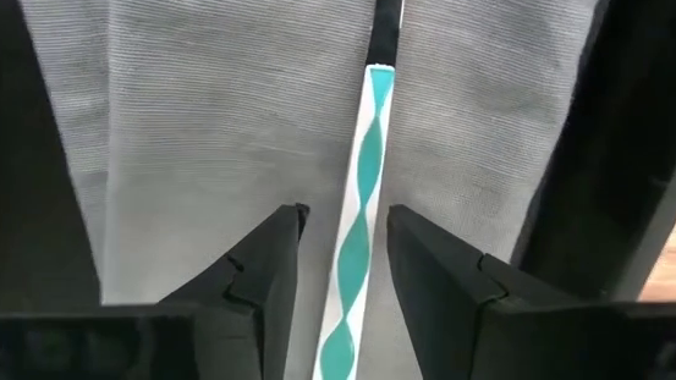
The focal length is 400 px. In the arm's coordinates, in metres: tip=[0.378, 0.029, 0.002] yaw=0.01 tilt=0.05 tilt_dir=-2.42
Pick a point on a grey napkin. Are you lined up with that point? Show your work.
Grey napkin: pixel (218, 124)
Where the gripper would land: (352, 228)
Offset right in the picture ≈ -0.036 m
Offset up in the picture ≈ 0.028 m
Picture right, in the arm's axes = (cos(yaw), sin(yaw)) = (cos(0.01), sin(0.01)) = (1.000, 0.010)
Picture up, in the arm's axes = (-sin(yaw), cos(yaw)) = (-0.010, 1.000)
Move = offset right * picture right + offset up * picture up = -0.036 * (1.000, 0.010) + 0.028 * (-0.010, 1.000) = (-0.036, 0.028) m
Goal = tip + move = (0.378, 0.029) + (-0.036, 0.028) = (0.342, 0.057) m
Distance to move = sqrt((-0.036)^2 + 0.028^2) = 0.046 m
Lined up (within 0.02 m)? 0.046 >= 0.02, so no
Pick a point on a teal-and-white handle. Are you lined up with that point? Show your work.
Teal-and-white handle: pixel (367, 185)
Where the gripper would land: (352, 228)
Offset right in the picture ≈ 0.003 m
Offset up in the picture ≈ 0.013 m
Picture right, in the arm's axes = (cos(yaw), sin(yaw)) = (cos(0.01), sin(0.01)) = (1.000, 0.010)
Picture up, in the arm's axes = (-sin(yaw), cos(yaw)) = (-0.010, 1.000)
Move = offset right * picture right + offset up * picture up = 0.003 * (1.000, 0.010) + 0.013 * (-0.010, 1.000) = (0.003, 0.013) m
Goal = tip + move = (0.378, 0.029) + (0.003, 0.013) = (0.381, 0.042) m
Distance to move = sqrt(0.003^2 + 0.013^2) = 0.013 m
Lined up (within 0.02 m)? 0.013 < 0.02, so yes
